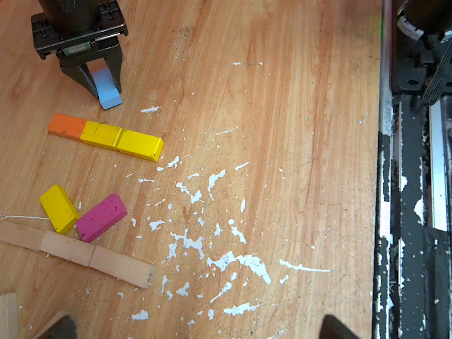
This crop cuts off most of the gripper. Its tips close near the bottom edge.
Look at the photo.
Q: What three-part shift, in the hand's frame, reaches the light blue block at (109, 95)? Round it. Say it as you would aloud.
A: Five inches to the left, two inches up and twelve inches forward.
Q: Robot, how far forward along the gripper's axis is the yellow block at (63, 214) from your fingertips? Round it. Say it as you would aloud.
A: Eight inches.
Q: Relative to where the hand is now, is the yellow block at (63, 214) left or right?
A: Left.
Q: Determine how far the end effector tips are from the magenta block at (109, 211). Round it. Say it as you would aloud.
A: Nine inches.
